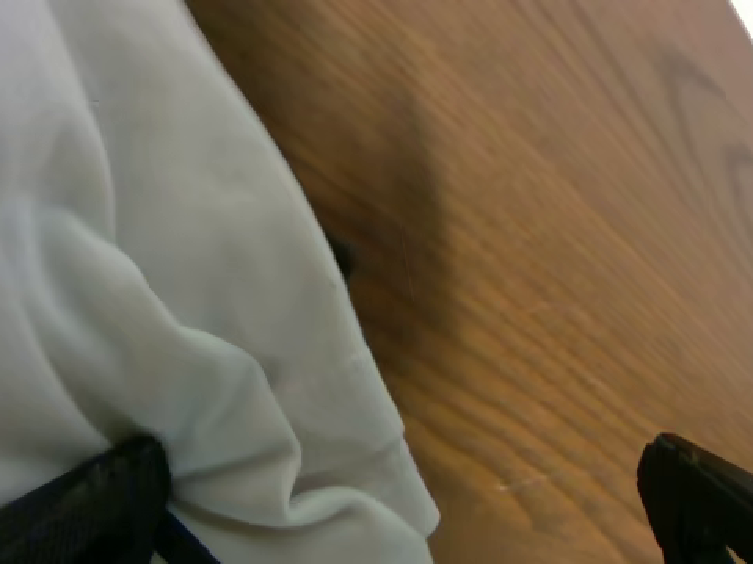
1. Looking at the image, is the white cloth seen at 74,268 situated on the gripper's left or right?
left
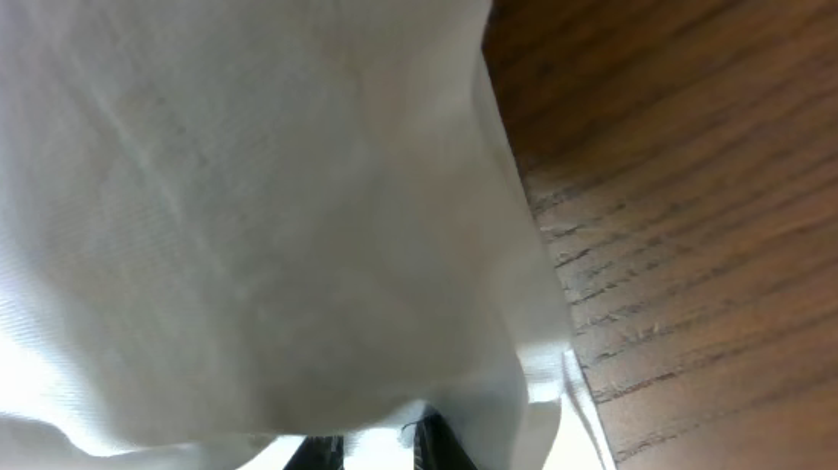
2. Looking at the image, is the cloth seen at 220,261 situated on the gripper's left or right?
left
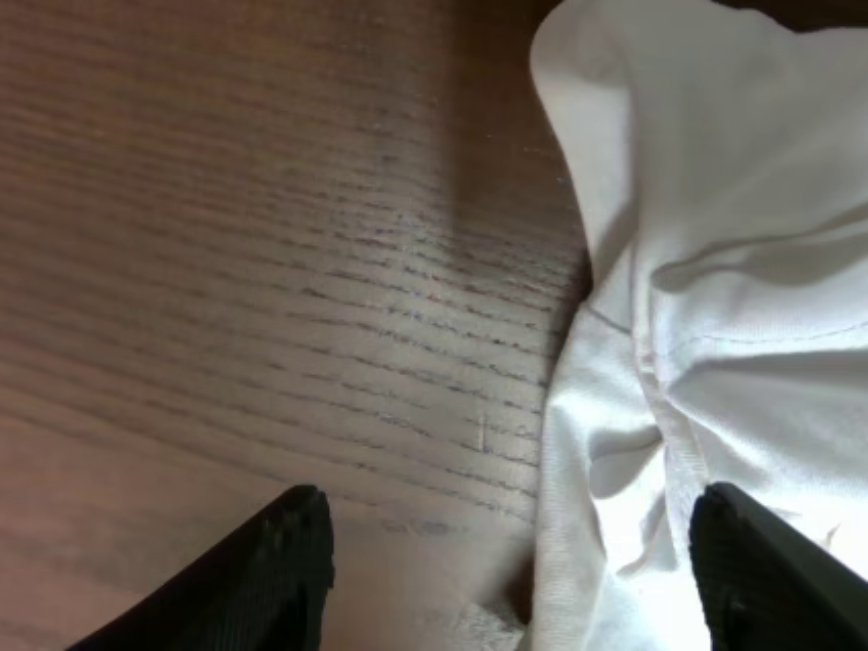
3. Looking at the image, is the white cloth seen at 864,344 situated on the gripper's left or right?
right
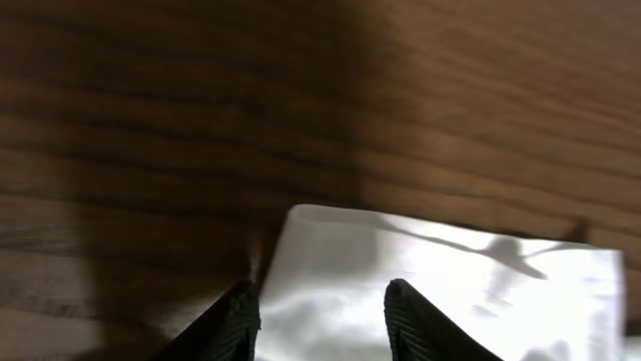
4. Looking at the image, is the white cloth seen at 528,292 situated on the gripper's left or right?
right
